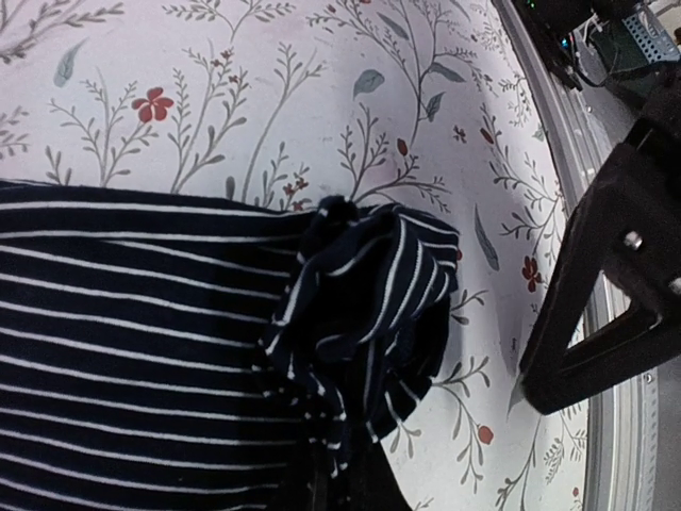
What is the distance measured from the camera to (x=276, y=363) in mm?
81

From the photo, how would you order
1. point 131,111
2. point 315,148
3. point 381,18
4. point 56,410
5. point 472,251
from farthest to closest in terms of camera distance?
point 381,18 → point 472,251 → point 315,148 → point 131,111 → point 56,410

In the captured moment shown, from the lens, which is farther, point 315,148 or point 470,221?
point 470,221

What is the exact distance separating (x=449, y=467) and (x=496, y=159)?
0.155 metres

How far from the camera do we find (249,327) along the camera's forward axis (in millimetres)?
97

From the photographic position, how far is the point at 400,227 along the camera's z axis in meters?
0.086

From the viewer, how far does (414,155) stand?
15.1cm

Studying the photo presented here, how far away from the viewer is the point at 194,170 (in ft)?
0.343

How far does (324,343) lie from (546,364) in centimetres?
7.5

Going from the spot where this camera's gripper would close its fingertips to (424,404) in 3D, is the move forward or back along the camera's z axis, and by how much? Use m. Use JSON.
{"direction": "forward", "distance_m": 0.025}

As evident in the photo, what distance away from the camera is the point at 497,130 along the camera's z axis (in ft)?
0.637

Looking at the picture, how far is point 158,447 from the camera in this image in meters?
0.077

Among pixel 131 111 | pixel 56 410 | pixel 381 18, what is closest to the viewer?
pixel 56 410

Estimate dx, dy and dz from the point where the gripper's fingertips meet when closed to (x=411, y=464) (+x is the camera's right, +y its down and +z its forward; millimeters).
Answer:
(25, 23, 16)

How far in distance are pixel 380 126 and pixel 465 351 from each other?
0.325ft

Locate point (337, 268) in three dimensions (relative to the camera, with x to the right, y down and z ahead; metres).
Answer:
(0.000, 0.004, 0.084)

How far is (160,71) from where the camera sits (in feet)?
0.351

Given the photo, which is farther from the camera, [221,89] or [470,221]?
[470,221]

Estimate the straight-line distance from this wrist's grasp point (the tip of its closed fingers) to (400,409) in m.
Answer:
0.019

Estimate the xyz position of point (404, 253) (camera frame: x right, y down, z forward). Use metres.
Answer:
(0.016, 0.001, 0.084)

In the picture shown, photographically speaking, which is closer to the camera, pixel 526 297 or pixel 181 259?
pixel 181 259

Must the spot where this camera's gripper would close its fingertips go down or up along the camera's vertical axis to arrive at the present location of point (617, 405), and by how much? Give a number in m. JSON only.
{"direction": "down", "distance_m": 0.058}

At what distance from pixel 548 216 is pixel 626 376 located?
0.130 m

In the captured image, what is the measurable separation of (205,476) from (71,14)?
16.8 cm

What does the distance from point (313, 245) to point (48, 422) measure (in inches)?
3.38

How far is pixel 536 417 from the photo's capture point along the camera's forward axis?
14.5 cm

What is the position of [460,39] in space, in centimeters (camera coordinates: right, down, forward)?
(8.5, -14.5, 21.2)
